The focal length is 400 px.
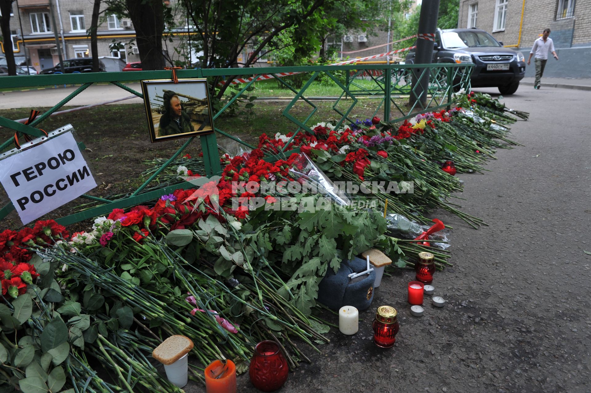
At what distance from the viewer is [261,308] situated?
2027mm

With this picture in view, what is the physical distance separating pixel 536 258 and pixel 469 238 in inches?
19.2

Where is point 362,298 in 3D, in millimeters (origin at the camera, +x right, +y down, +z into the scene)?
(378, 571, 2252)

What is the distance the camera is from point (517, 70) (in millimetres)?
11078

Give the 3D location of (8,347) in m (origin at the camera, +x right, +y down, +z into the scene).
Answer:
(-1.15, 0.60, 1.60)

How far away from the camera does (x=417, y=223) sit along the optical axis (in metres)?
3.28

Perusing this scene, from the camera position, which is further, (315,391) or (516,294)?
(516,294)

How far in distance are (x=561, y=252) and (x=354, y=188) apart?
1.59 meters

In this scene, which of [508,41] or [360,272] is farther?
[508,41]

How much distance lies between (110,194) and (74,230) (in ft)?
1.81

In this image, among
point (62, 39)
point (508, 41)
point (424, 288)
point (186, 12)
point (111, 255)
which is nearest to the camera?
point (111, 255)

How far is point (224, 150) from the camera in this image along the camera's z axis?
3.94m

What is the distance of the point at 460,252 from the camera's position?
2.93m

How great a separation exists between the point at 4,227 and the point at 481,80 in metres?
11.4

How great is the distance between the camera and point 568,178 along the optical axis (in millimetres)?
4508

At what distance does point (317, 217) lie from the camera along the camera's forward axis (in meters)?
2.30

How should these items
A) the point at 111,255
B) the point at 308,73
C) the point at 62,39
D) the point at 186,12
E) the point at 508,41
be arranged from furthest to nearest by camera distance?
the point at 62,39 > the point at 508,41 > the point at 308,73 > the point at 186,12 > the point at 111,255

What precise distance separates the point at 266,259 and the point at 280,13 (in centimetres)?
548

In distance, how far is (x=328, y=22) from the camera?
7.16 metres

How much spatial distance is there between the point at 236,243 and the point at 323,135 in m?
2.28

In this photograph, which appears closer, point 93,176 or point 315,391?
point 315,391

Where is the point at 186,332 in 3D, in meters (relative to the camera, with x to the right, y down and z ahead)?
(-0.52, 0.64, 1.90)

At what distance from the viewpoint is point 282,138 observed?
3.93 metres
